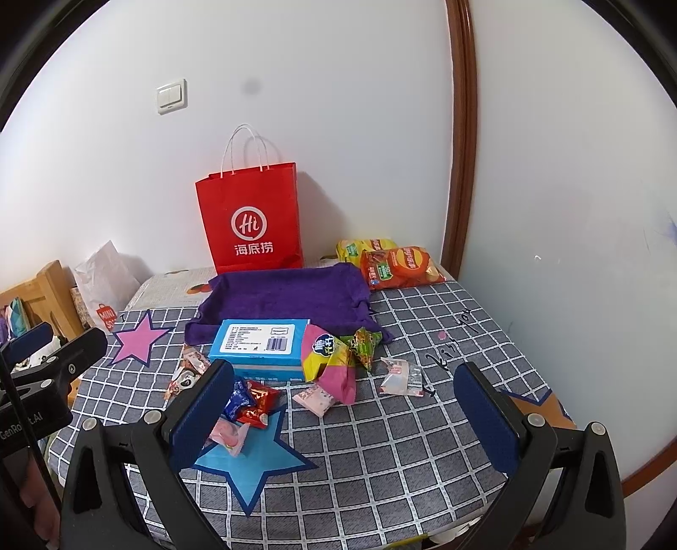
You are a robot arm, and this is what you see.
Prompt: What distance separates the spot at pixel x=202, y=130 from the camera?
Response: About 501 mm from the camera.

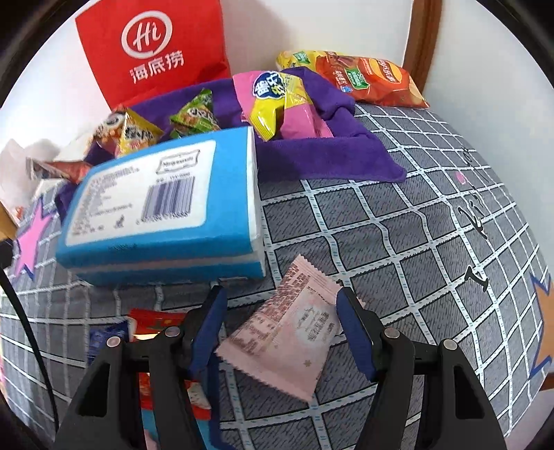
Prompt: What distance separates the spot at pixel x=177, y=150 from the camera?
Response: About 116 mm from the camera.

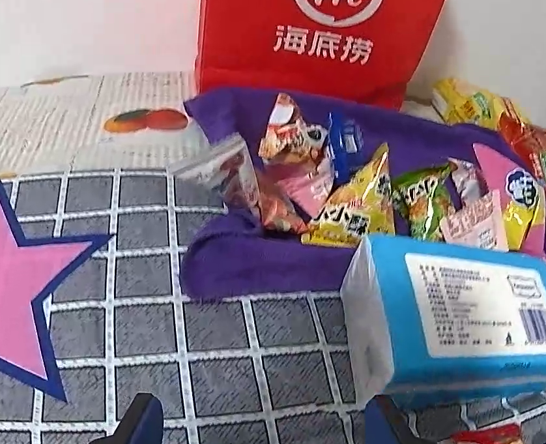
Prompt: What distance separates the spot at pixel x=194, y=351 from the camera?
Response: About 213 mm from the camera.

